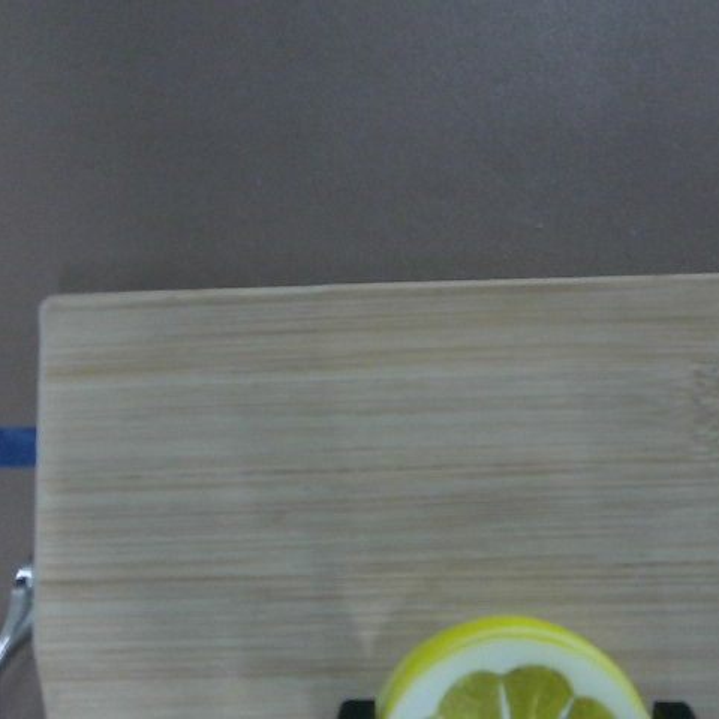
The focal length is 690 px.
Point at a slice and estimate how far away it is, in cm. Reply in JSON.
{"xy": [499, 667], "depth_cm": 13.5}
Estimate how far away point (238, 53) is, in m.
0.186
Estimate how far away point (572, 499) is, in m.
0.164
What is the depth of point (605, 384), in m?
0.165
